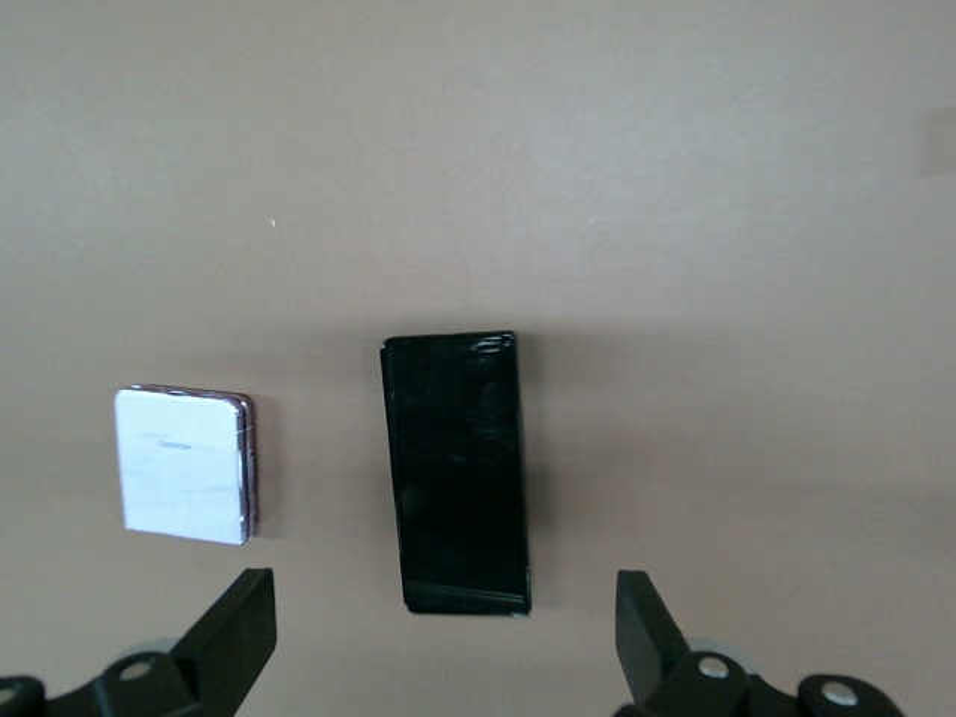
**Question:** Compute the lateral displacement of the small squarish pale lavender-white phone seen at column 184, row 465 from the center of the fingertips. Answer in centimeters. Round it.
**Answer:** 16 centimeters left.

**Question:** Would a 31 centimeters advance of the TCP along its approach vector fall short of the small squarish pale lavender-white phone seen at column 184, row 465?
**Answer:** No.

